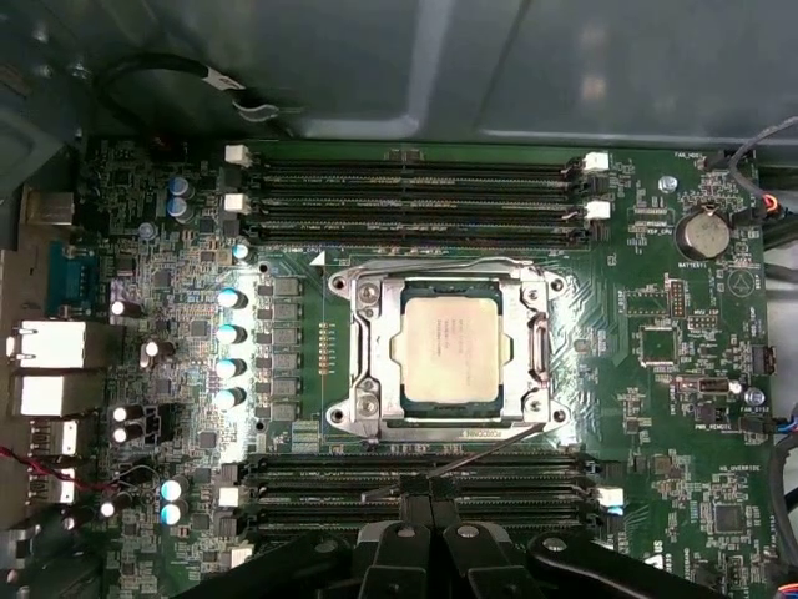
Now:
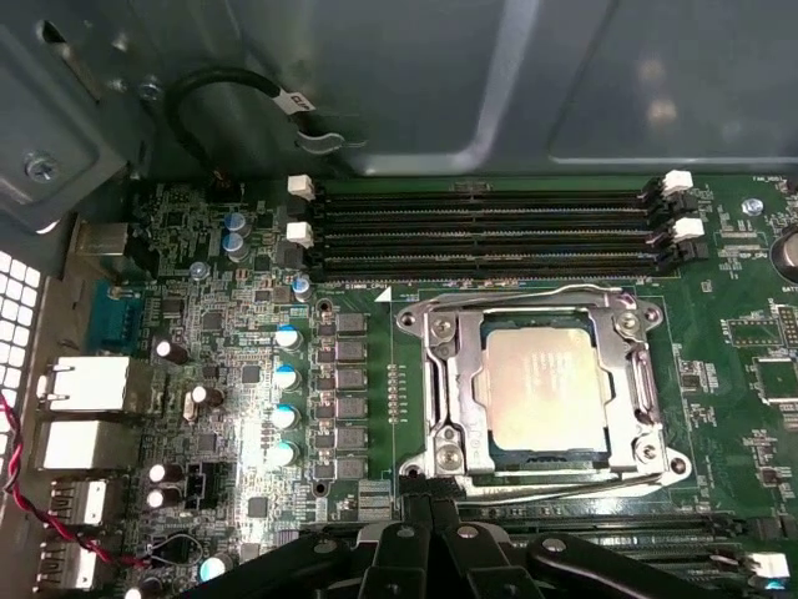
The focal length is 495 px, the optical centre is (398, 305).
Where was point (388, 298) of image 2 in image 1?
[322, 262]
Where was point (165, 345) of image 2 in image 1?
[119, 305]
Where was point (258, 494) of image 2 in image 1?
[208, 430]
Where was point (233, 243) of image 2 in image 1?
[177, 209]
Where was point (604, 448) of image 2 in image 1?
[498, 401]
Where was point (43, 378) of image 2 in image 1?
[10, 340]
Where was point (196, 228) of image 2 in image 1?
[142, 188]
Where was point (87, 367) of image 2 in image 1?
[49, 331]
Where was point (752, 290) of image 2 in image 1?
[652, 264]
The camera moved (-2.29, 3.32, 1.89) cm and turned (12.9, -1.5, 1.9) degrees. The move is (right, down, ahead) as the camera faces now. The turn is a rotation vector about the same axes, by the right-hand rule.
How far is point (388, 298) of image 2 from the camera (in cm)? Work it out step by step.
Same point in image 1: (322, 262)
Lens distortion: small
Corrected for the turn = (322, 262) rotated by (-12.9, 1.5, -1.9) degrees = (335, 376)
Disparity in y = 376 - 298 = 78 px
Pixels from centre = 376 - 305 = 71 px
Depth = (focal length * move down - pixels from centre * move ahead) / disparity = (495 * 3.32 - 71 * 1.89) / 78 = (1643.4 - 134.19) / 78 = 1509.21 / 78 = 19.3 cm
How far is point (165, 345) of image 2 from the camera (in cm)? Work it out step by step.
Same point in image 1: (119, 305)
Lens distortion: small
Corrected for the turn = (119, 305) rotated by (-12.9, 1.5, -1.9) degrees = (130, 427)
Disparity in y = 427 - 345 = 82 px
Pixels from centre = 427 - 305 = 122 px
Depth = (focal length * move down - pixels from centre * move ahead) / disparity = (495 * 3.32 - 122 * 1.89) / 82 = (1643.4 - 230.58) / 82 = 1412.82 / 82 = 17.2 cm
